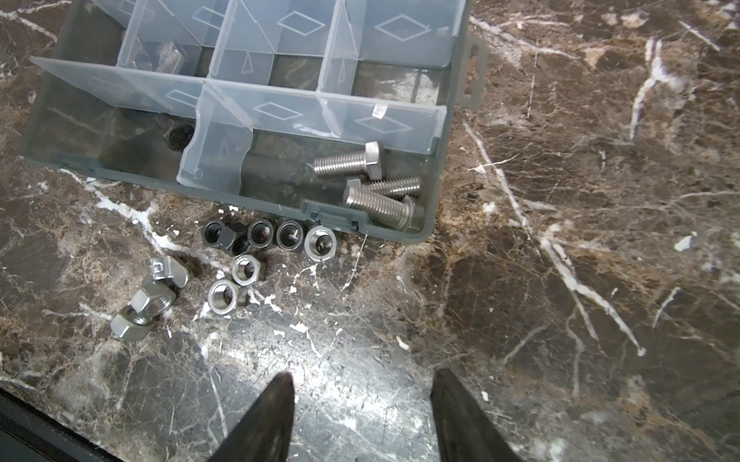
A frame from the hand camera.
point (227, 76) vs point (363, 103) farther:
point (227, 76)
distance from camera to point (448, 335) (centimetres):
17.9
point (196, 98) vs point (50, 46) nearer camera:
point (196, 98)
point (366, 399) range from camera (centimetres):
18.0
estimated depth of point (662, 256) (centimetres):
16.9
